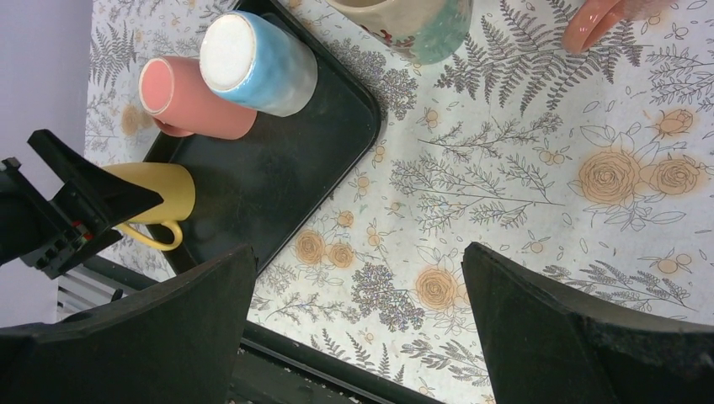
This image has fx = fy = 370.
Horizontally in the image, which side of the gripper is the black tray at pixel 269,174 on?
left

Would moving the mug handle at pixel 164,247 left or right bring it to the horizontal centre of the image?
right

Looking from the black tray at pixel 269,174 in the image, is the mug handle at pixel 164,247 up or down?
down

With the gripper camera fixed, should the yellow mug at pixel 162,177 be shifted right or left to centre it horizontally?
right

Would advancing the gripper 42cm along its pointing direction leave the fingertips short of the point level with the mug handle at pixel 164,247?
no

